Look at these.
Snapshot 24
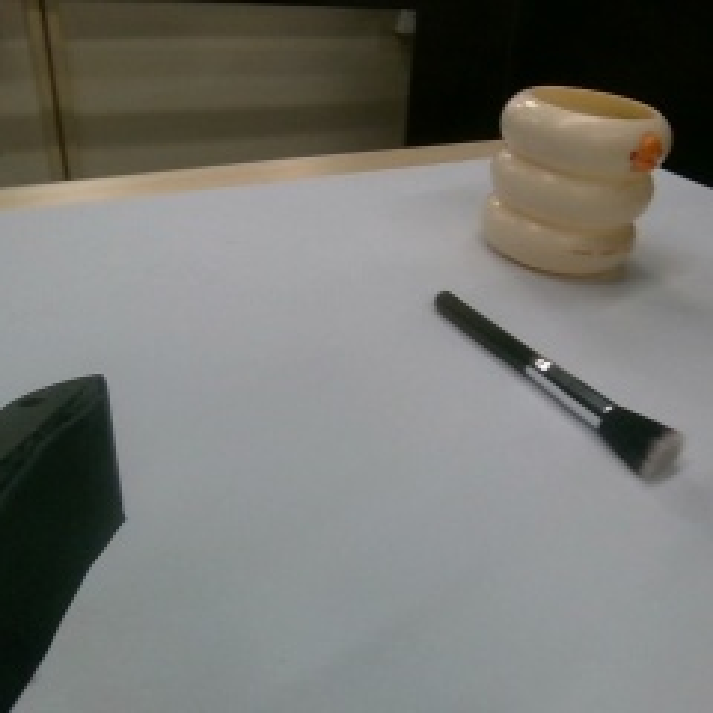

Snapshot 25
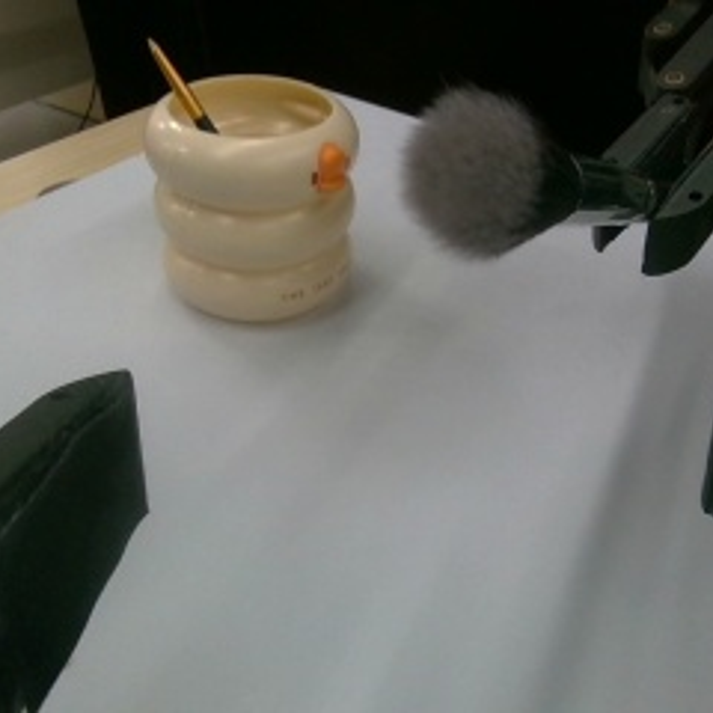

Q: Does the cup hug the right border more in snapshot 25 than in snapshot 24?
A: no
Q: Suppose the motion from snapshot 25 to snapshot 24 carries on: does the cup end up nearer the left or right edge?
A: right
